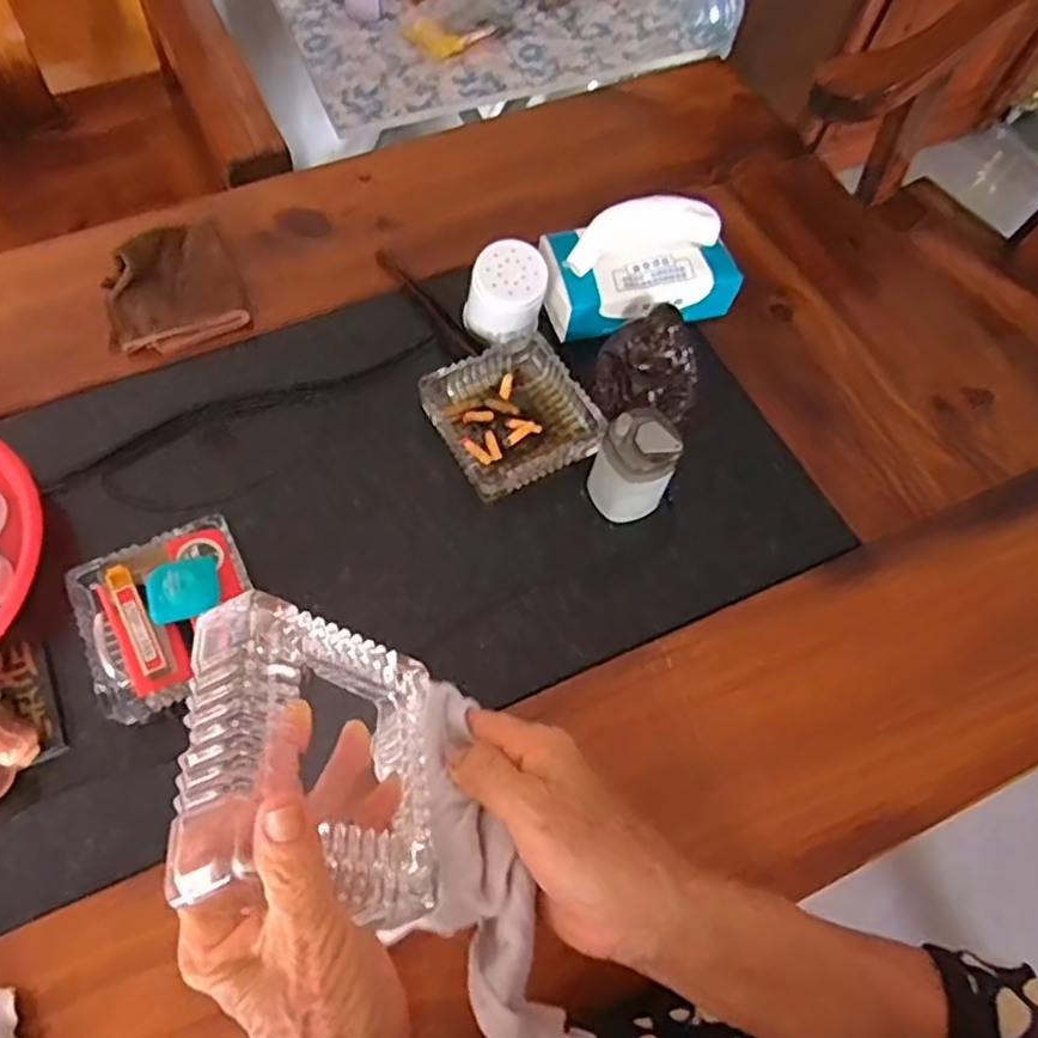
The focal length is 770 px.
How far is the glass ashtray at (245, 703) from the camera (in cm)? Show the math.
Edges: (358, 634), (360, 925)
Physical size ≈ 12.2 cm
Size in the image = √((360 - 358)² + (925 - 634)²) = 291 px
Distance = focal length · physical size / size in the image = 770 · 12.2 / 291 = 32.3 cm
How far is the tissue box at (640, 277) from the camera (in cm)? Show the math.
Edges: (543, 306), (742, 274)
Physical size ≈ 17.8 cm
Size in the image = √((742 - 543)² + (306 - 274)²) = 202 px
Distance = focal length · physical size / size in the image = 770 · 17.8 / 202 = 67.9 cm
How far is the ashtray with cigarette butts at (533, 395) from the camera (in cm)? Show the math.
Edges: (447, 444), (578, 382)
Physical size ≈ 12.4 cm
Size in the image = √((578 - 447)² + (444 - 382)²) = 145 px
Distance = focal length · physical size / size in the image = 770 · 12.4 / 145 = 65.8 cm
